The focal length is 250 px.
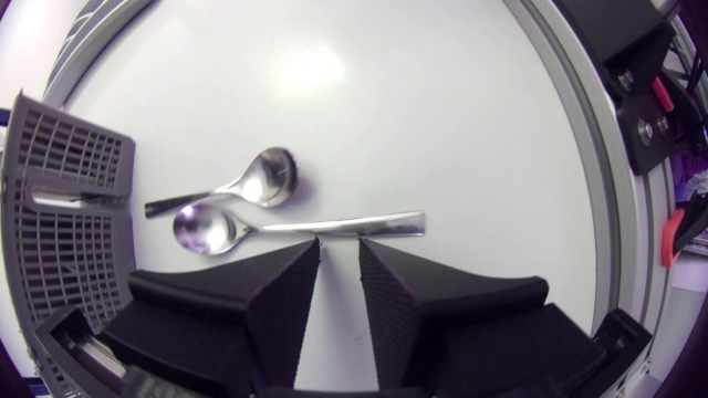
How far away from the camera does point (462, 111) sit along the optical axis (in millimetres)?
112

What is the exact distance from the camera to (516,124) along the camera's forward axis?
0.353 ft

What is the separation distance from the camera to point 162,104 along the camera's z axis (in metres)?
0.14

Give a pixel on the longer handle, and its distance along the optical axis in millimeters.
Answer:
[360, 226], 112 millimeters

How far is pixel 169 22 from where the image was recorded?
15.6 centimetres

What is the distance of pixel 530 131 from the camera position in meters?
0.11

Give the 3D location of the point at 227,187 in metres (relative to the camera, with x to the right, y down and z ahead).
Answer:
(-0.062, 0.004, 0.123)

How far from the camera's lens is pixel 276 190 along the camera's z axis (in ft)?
0.36

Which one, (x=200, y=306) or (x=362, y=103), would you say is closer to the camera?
(x=200, y=306)

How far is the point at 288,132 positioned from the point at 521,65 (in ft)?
0.47

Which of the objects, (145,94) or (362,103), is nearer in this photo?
(362,103)

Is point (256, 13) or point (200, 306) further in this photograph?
point (256, 13)

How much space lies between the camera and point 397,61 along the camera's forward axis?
0.394 ft

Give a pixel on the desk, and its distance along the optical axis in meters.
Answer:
[386, 100], 0.118 meters

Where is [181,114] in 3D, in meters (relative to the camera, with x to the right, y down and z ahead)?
(-0.106, -0.043, 0.136)

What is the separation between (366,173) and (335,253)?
1.57 inches

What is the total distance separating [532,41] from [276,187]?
0.585 feet

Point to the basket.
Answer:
[66,221]

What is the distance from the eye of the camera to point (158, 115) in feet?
0.46

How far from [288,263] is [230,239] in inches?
2.66
